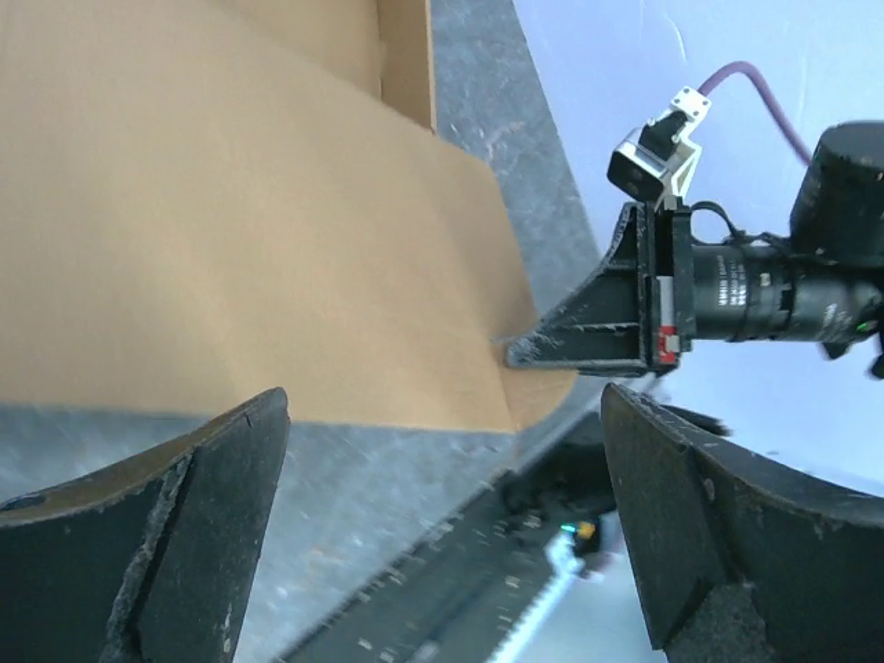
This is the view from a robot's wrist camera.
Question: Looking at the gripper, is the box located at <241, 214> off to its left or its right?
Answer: left

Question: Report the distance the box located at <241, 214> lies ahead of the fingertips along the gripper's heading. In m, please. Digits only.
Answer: 0.114

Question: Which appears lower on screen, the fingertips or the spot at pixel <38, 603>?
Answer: the spot at pixel <38, 603>

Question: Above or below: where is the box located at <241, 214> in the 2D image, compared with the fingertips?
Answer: above

